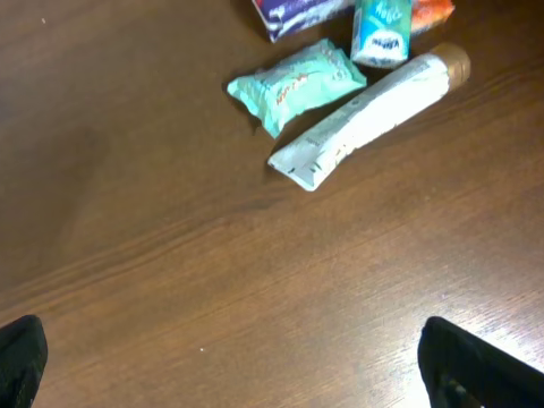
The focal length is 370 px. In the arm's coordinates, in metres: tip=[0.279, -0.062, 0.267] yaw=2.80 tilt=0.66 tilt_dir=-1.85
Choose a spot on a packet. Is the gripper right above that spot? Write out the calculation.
Packet: pixel (314, 77)
Where the gripper would land: (241, 302)
Error right in the image ~ 0.072 m
Error up in the image ~ 0.218 m
Image right, in the arm's axes = (cos(yaw), sin(yaw)) = (cos(2.80), sin(2.80)) = (-0.942, 0.335)
Image up, in the arm's axes = (-sin(yaw), cos(yaw)) = (-0.335, -0.942)
Move = error right * image right + error up * image up = 0.072 * (-0.942, 0.335) + 0.218 * (-0.335, -0.942) = (-0.141, -0.181) m
Goal = tip + move = (0.279, -0.062) + (-0.141, -0.181) = (0.138, -0.243) m
Distance to move = sqrt((-0.141)**2 + (-0.181)**2) = 0.229 m
Lined up (within 0.02 m)? 0.229 >= 0.02, so no
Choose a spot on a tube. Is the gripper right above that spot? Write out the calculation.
Tube: pixel (435, 73)
Where the gripper would land: (241, 302)
Error right in the image ~ 0.187 m
Error up in the image ~ 0.216 m
Image right, in the arm's axes = (cos(yaw), sin(yaw)) = (cos(2.80), sin(2.80)) = (-0.942, 0.335)
Image up, in the arm's axes = (-sin(yaw), cos(yaw)) = (-0.335, -0.942)
Move = error right * image right + error up * image up = 0.187 * (-0.942, 0.335) + 0.216 * (-0.335, -0.942) = (-0.249, -0.141) m
Goal = tip + move = (0.279, -0.062) + (-0.249, -0.141) = (0.030, -0.203) m
Distance to move = sqrt((-0.249)**2 + (-0.141)**2) = 0.286 m
Lined up (within 0.02 m)? 0.286 >= 0.02, so no
